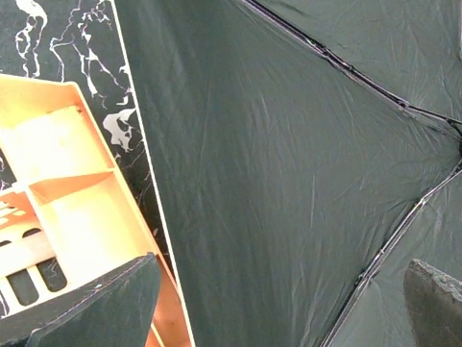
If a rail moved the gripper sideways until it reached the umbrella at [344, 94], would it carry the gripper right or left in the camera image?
right
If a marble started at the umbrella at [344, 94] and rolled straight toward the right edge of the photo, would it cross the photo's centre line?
no
